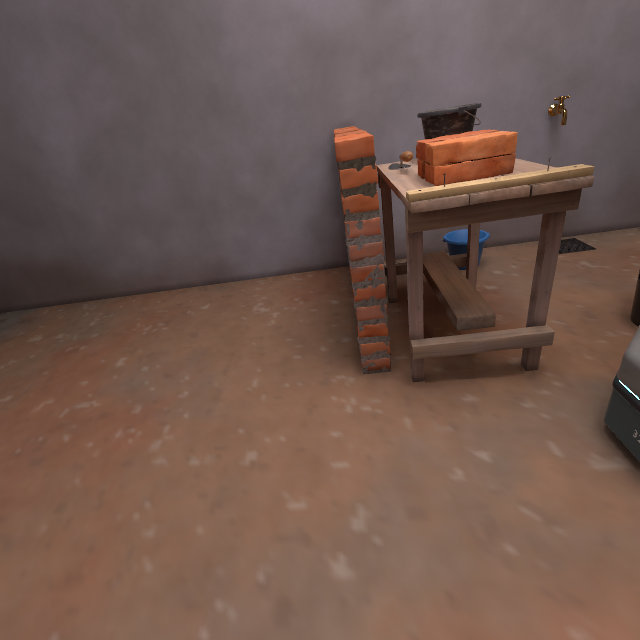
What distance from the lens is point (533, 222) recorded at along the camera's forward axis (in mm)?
2102

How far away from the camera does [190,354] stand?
1.63m

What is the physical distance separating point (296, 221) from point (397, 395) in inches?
52.32

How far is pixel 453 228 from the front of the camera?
2.13 meters

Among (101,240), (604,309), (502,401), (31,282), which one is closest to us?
(502,401)

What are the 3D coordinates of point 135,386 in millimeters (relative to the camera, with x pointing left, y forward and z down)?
(756, 1474, 273)

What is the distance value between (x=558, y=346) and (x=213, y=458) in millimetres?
1229

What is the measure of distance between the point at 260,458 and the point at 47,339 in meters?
1.69

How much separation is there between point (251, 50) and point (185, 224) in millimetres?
974

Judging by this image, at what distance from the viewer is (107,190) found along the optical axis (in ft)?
6.86

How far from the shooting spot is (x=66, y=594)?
80.3 cm

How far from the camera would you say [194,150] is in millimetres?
1971

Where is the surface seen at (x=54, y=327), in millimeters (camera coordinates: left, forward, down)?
(1586, 2148, 45)

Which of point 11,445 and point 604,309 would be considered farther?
point 604,309

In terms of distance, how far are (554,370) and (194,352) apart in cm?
141.7

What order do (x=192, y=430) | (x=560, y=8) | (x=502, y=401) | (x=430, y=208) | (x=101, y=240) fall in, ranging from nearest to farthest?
1. (x=430, y=208)
2. (x=502, y=401)
3. (x=192, y=430)
4. (x=560, y=8)
5. (x=101, y=240)

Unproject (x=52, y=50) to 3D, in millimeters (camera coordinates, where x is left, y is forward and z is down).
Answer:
(1317, 1771, -1327)

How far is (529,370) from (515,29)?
160.8cm

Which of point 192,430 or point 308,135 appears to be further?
point 308,135

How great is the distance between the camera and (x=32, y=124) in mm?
1934

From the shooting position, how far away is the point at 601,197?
2.02 meters

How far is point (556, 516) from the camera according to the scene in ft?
2.58

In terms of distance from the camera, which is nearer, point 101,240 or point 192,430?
point 192,430
